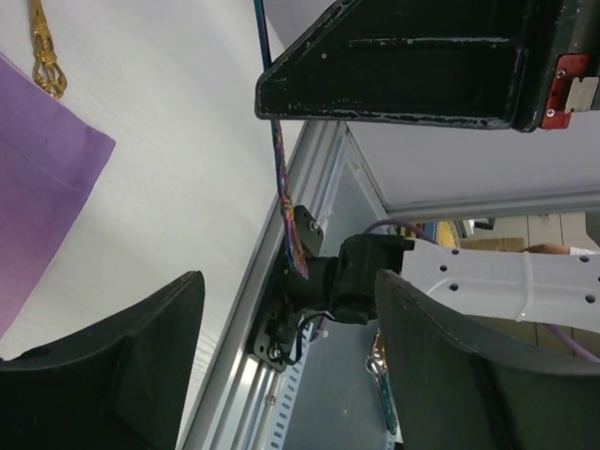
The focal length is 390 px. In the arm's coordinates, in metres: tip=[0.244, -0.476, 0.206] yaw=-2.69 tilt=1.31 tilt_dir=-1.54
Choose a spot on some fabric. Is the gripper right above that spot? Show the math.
Fabric: pixel (32, 161)
Spot straight below the gripper: (54, 293)
Offset right in the image: about -0.028 m
Offset up in the image: about 0.080 m
Image right, in the arm's axes = (cos(yaw), sin(yaw)) = (cos(-2.69), sin(-2.69)) = (-0.900, -0.436)
Image up, in the arm's axes = (-sin(yaw), cos(yaw)) = (0.436, -0.900)
Move = offset right * image right + offset up * image up = -0.028 * (-0.900, -0.436) + 0.080 * (0.436, -0.900) = (0.060, -0.060) m
Goal = tip + move = (0.244, -0.476) + (0.060, -0.060) = (0.304, -0.536) m
Length of the move = sqrt(0.060^2 + (-0.060)^2) = 0.085 m
Lined up (within 0.02 m)? 0.085 >= 0.02, so no
